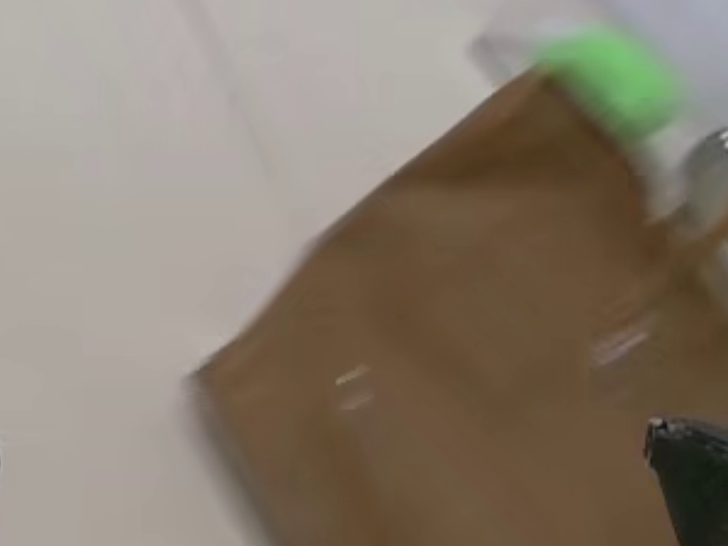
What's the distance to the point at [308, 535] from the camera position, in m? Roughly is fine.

Approximately 0.26 meters.

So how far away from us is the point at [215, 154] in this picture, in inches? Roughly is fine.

Approximately 15 inches.

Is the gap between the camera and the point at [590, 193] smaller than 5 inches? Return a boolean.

False

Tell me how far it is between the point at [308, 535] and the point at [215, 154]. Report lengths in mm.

Approximately 177 millimeters.

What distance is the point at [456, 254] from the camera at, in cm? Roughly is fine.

Approximately 25 centimeters.

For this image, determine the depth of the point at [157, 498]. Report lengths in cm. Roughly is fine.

Approximately 26 centimeters.

